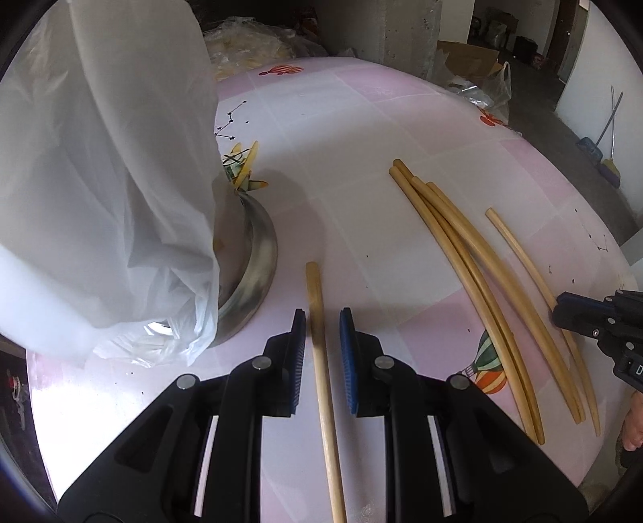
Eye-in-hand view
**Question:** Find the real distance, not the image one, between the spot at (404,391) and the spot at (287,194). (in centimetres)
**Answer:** About 14.5 centimetres.

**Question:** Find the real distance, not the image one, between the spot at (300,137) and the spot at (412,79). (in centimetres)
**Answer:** About 19.8 centimetres.

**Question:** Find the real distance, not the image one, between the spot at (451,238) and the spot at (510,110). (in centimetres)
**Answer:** About 181.7 centimetres.

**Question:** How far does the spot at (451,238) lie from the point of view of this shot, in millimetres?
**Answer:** About 142 millimetres.

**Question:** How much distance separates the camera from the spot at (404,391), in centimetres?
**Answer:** About 6.4 centimetres.

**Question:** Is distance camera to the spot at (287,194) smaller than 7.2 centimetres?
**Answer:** No.

